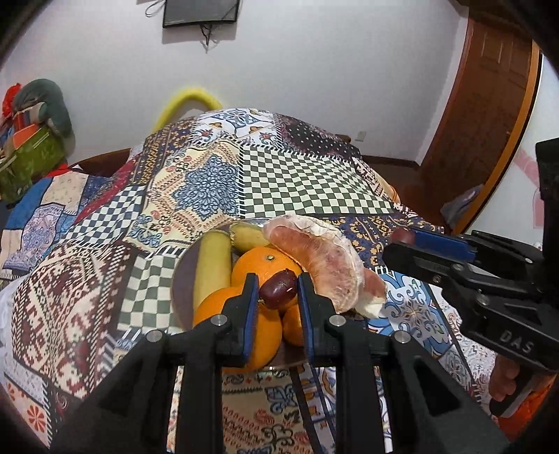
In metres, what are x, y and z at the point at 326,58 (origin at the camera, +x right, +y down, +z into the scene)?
(0.289, -1.044, 1.024)

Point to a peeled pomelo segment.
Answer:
(324, 262)

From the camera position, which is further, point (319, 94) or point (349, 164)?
point (319, 94)

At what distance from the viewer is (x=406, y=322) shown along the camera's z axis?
0.188 m

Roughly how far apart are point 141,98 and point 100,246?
1.158 metres

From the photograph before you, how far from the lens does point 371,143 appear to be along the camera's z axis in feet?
5.346

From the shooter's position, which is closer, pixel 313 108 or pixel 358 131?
pixel 313 108

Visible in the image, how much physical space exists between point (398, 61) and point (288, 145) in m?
1.480

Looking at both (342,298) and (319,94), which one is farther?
(319,94)

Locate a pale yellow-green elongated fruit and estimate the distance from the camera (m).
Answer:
(213,265), 0.194 m

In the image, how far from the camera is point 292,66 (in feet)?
3.398

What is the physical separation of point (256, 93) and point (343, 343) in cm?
135.6

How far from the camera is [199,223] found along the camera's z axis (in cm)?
26.2

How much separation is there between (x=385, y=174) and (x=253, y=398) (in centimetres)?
194.1

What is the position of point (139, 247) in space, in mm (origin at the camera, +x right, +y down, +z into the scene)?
(-173, 27, 222)

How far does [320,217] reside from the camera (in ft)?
1.020

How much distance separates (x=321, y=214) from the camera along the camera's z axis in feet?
1.034

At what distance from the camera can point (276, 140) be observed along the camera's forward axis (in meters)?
0.448

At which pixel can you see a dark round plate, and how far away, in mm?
[182,283], 196 mm

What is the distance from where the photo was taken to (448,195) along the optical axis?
1.521 metres
